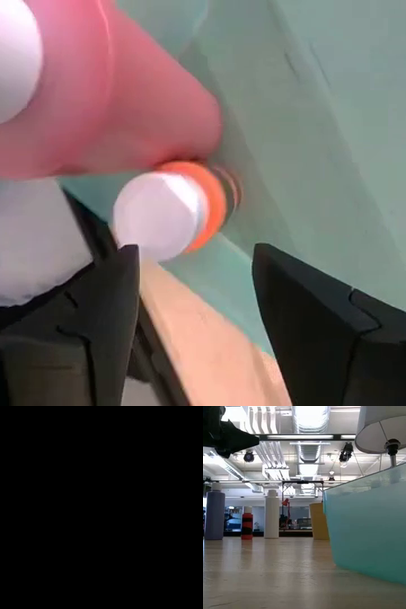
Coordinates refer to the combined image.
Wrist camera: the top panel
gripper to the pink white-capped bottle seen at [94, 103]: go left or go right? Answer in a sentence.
Horizontally, the pink white-capped bottle seen at [94, 103] is offset from the gripper to the left.
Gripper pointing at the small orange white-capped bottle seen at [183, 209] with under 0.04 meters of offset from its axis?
yes
